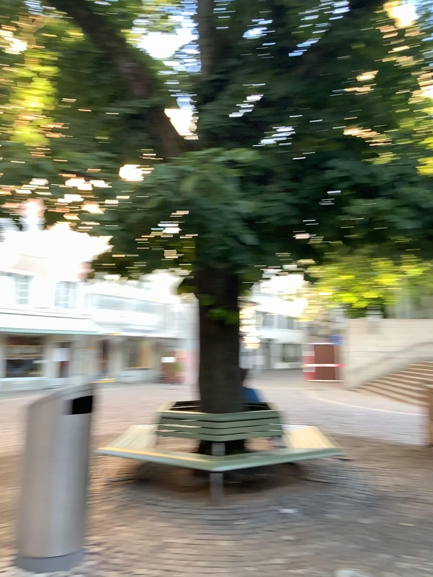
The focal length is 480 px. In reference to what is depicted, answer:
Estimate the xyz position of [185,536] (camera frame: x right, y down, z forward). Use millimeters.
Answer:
(-231, 1911, 3609)

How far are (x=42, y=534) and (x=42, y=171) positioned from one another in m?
2.75

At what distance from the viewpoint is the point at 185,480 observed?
16.3 ft

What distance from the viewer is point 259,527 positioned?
12.4 feet

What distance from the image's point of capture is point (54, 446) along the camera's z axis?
3.10 m

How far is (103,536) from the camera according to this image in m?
3.62

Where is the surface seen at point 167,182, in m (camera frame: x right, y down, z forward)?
(-0.39, -0.81, 3.89)

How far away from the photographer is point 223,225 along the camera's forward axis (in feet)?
15.5

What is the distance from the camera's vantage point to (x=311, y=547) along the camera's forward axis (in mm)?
3436

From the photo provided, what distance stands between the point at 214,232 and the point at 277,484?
2.63 meters

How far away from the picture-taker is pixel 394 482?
16.4 feet

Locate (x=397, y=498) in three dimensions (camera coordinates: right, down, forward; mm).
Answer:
(1704, 2030, 4512)

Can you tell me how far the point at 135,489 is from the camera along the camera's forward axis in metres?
4.70

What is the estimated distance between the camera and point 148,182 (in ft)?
13.3
